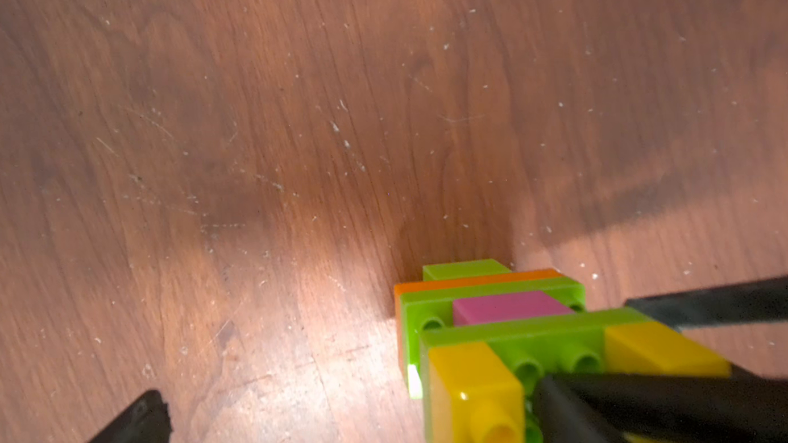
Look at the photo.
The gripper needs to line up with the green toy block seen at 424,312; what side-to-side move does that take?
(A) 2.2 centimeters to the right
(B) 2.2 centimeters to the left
A
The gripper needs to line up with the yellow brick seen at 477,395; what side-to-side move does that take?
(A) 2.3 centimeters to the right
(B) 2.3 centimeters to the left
A
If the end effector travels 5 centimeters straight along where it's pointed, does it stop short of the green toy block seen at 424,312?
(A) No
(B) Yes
A
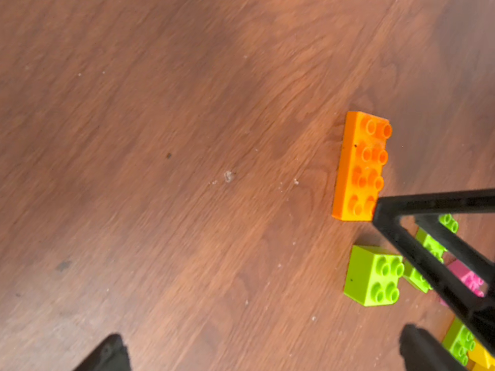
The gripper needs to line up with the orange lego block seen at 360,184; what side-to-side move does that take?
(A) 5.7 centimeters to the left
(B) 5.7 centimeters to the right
B
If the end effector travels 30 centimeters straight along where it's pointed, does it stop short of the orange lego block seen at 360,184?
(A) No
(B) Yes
A
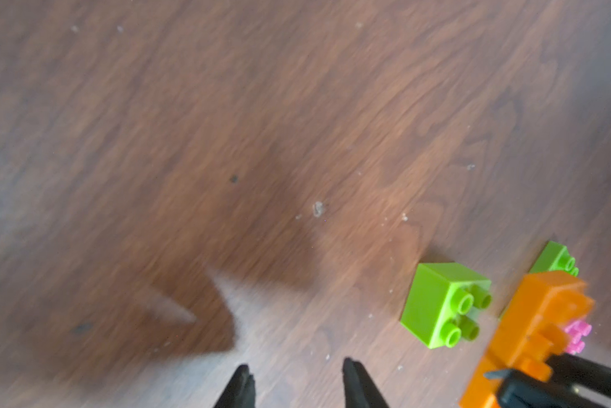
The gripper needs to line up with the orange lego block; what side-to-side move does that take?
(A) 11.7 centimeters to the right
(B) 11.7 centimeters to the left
A
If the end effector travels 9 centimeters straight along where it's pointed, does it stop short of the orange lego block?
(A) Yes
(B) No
B
